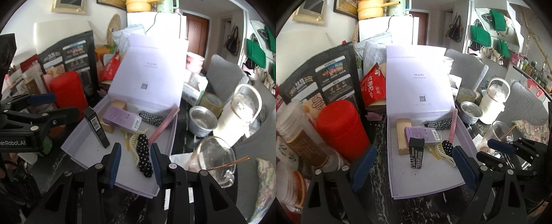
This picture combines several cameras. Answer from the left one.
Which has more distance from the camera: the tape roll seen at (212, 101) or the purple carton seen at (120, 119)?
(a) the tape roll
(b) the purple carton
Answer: (a) the tape roll
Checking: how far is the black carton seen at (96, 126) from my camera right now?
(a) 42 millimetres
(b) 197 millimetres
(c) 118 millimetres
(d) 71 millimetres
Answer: (b) 197 millimetres
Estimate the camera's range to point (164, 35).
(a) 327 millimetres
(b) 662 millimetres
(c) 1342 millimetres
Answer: (b) 662 millimetres
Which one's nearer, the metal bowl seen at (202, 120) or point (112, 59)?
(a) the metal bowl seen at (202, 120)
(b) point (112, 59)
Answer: (a) the metal bowl seen at (202, 120)
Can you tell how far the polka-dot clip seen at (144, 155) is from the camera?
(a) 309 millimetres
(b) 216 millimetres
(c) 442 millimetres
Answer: (b) 216 millimetres
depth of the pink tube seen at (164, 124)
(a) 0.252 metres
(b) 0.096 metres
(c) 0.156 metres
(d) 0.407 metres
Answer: (a) 0.252 metres
